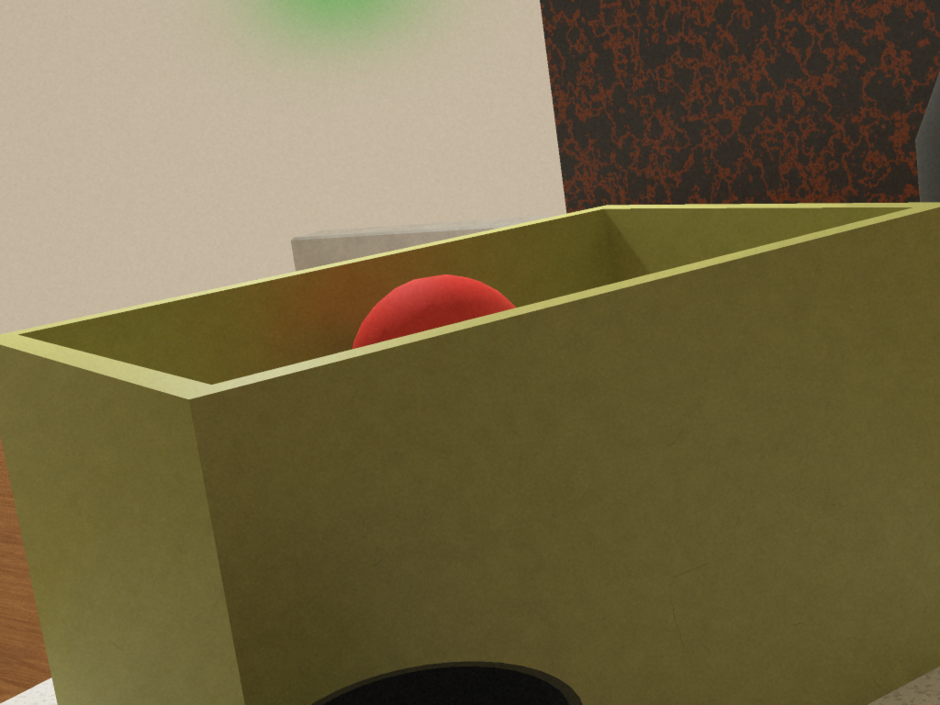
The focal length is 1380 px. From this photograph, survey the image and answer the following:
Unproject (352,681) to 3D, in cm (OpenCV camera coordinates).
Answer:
(-3.2, 8.9, 37.4)

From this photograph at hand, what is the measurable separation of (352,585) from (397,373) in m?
0.058

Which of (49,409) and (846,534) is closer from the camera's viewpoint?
(49,409)

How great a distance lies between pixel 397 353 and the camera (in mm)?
373

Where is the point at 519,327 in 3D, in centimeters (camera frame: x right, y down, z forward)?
(1.4, -0.7, 39.5)

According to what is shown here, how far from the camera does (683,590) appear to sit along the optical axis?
1.440 feet

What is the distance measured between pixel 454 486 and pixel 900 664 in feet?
0.698

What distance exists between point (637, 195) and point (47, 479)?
535.9 cm

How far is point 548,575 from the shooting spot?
408 mm

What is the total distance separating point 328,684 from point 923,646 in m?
0.249

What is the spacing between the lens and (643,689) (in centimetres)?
43.3

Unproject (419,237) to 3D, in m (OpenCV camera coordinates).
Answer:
(-0.077, -0.174, 2.080)

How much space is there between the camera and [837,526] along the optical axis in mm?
477

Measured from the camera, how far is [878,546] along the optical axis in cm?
49.0

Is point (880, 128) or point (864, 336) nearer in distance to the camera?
point (864, 336)

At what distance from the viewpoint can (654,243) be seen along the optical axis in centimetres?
62.5

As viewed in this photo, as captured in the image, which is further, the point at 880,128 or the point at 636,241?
the point at 880,128

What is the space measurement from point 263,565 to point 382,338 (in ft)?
0.561

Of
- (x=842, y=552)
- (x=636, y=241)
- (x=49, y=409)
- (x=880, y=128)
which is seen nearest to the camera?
(x=49, y=409)

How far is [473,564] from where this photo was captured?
0.393m

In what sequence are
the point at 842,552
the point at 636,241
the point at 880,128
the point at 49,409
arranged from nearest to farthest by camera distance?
the point at 49,409 → the point at 842,552 → the point at 636,241 → the point at 880,128

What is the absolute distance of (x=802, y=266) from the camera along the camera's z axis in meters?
0.457

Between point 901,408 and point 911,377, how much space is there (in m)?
0.012
